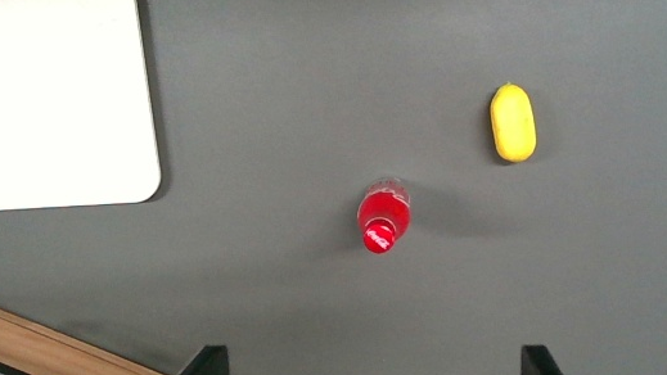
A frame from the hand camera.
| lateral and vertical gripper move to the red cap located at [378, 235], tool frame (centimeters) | 1.2 left, 3.1 down |
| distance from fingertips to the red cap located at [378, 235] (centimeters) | 29.9 |
